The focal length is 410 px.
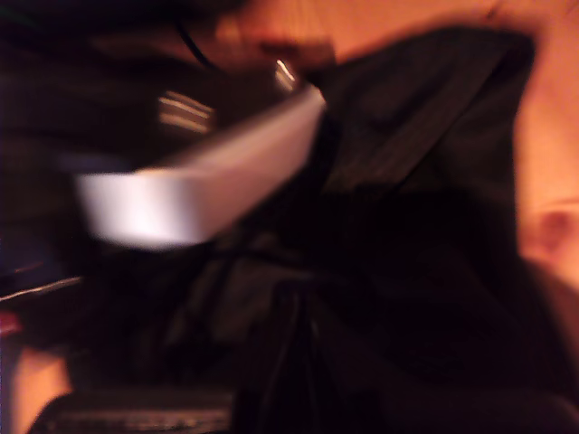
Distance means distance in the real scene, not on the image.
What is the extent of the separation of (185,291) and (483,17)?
240 mm

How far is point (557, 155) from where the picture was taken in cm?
21.8

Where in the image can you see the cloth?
(426, 181)

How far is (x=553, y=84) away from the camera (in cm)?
23.0

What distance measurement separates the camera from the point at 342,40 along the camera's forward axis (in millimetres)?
271

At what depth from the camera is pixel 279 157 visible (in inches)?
4.06

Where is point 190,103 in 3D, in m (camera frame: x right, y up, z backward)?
(-0.028, 0.030, -0.110)

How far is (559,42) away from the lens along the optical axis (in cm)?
23.7

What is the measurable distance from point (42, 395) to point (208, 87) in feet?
0.702

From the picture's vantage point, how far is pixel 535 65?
0.235 metres

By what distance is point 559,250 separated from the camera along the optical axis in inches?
8.02

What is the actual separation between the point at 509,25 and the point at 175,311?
253 mm

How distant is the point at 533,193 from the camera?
0.214 meters

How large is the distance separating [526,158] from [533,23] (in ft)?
0.290

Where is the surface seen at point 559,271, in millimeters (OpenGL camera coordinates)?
(128, -27, -201)
